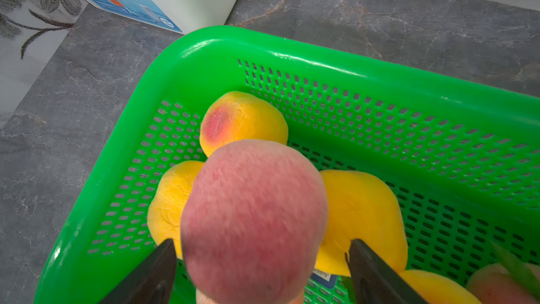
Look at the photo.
Aiming the tool tip at the basket at pixel (x=447, y=137) without moving forward requires 11.6cm to the right and 3.1cm up.
